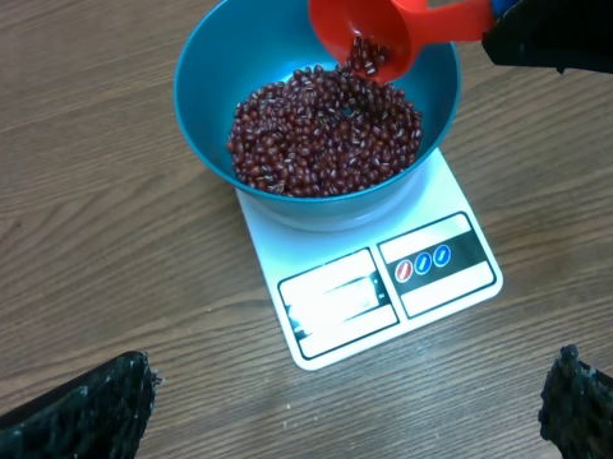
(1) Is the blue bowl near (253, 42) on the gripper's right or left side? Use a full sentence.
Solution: Relative to my fingers, the blue bowl near (253, 42) is on my left.
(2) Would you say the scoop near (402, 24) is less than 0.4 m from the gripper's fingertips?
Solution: yes
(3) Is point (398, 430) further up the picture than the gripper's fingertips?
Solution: No.
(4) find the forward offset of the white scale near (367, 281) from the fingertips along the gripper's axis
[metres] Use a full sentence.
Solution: The approach depth from the fingertips to the white scale near (367, 281) is about 0.168 m.
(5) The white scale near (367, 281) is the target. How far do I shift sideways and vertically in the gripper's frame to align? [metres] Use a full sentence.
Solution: Move the gripper 0.008 m to the right and 0.083 m down.
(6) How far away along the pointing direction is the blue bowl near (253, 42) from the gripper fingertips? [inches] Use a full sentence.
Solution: Moving straight along its axis, the tool tip reaches the level of the blue bowl near (253, 42) after 9.7 in.
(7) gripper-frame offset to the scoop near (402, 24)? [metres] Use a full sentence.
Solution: Move 0.024 m to the right, 0.074 m up and 0.164 m forward.
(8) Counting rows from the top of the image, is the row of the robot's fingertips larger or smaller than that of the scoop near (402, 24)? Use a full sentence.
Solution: The row number is larger for the robot's fingertips.
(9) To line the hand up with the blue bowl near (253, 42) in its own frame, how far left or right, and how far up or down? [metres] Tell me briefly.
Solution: It's 0.071 m to the left and 0.063 m up.
